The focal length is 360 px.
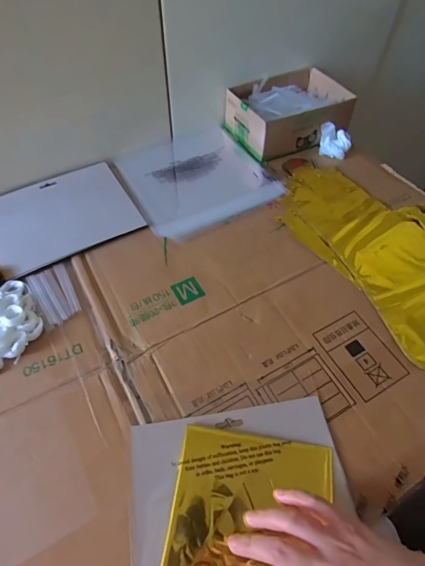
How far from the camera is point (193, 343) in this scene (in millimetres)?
415

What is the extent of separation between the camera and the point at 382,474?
0.348m

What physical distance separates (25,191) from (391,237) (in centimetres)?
53.8

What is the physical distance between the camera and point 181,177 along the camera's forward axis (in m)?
0.582

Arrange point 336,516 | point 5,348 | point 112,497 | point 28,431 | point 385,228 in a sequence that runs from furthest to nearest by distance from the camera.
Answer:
point 385,228 > point 5,348 > point 28,431 > point 112,497 > point 336,516

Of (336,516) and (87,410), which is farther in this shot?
(87,410)

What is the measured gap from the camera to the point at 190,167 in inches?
23.63

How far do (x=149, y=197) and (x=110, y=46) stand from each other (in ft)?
0.985

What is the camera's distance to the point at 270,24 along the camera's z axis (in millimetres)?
649

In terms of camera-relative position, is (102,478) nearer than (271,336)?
Yes

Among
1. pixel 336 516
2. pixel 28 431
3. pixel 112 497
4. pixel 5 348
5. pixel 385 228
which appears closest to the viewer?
pixel 336 516

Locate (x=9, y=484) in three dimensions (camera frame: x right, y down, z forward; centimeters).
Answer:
(-18.4, 18.3, 33.0)

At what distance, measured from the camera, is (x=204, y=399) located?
380 mm

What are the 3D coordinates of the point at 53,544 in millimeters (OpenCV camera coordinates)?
(-134, 221, 308)

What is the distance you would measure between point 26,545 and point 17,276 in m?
0.292

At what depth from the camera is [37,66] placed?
605 millimetres

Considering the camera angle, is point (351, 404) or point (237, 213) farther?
point (237, 213)

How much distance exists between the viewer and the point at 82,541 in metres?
0.309

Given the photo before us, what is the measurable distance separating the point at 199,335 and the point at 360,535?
0.764 feet

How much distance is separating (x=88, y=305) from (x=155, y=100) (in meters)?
0.447

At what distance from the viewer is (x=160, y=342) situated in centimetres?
41.5

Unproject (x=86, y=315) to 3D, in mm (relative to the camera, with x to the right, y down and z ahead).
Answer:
(-150, 39, 436)

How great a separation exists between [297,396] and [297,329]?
0.260 feet
